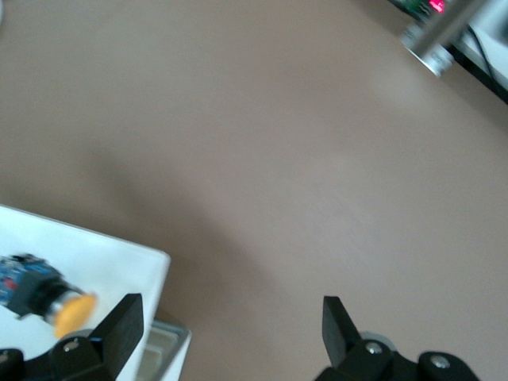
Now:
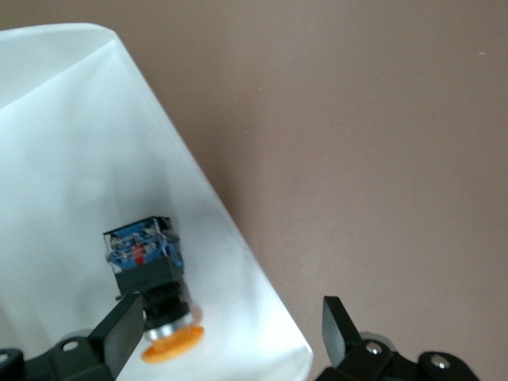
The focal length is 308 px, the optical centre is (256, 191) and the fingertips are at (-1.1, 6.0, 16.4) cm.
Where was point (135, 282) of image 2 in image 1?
[21, 301]
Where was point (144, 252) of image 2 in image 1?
[12, 280]
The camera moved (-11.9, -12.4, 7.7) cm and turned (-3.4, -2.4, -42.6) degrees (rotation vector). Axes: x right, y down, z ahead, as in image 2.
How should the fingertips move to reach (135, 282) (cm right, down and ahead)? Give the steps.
In image 1: (21, 301)
Lens distortion: small
Corrected for the turn = (21, 301) rotated by (3.4, 2.4, 42.6) degrees = (35, 104)
Disparity in y = 104 - 282 = -178 px
Pixels from centre = 104 - 191 = -87 px
Depth = (focal length * move down - pixels from centre * move ahead) / disparity = (308 * (-12.4) - (-87) * 7.7) / (-178) = (-3819.2 - (-669.9)) / (-178) = -3149.3 / (-178) = 17.7 cm
Right of the camera = (x - centre x) * depth / focal length = (135 - 256) * 17.7 / 308 = -7.0 cm
Down from the camera = (y - centre y) * depth / focal length = (282 - 191) * 17.7 / 308 = 5.2 cm
From the fingertips = (right, down, depth) - fingertips = (-7.0, 5.2, 17.7) - (-1.1, 6.0, 16.4) = (-5.9, -0.8, 1.3) cm
Is that point where the fingertips would close? no
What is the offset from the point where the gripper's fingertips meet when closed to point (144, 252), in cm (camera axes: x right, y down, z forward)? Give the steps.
In image 1: (12, 280)
Lens distortion: small
Corrected for the turn = (12, 280) rotated by (3.4, 2.4, 42.6) degrees = (41, 82)
Disparity in y = 82 - 252 = -170 px
Pixels from centre = 82 - 191 = -109 px
Depth = (focal length * move down - pixels from centre * move ahead) / disparity = (308 * (-12.4) - (-109) * 7.7) / (-170) = (-3819.2 - (-839.3)) / (-170) = -2979.9 / (-170) = 17.5 cm
Right of the camera = (x - centre x) * depth / focal length = (144 - 256) * 17.5 / 308 = -6.4 cm
Down from the camera = (y - centre y) * depth / focal length = (252 - 191) * 17.5 / 308 = 3.5 cm
From the fingertips = (right, down, depth) - fingertips = (-6.4, 3.5, 17.5) - (-1.1, 6.0, 16.4) = (-5.3, -2.5, 1.1) cm
Is that point where the fingertips would close? no
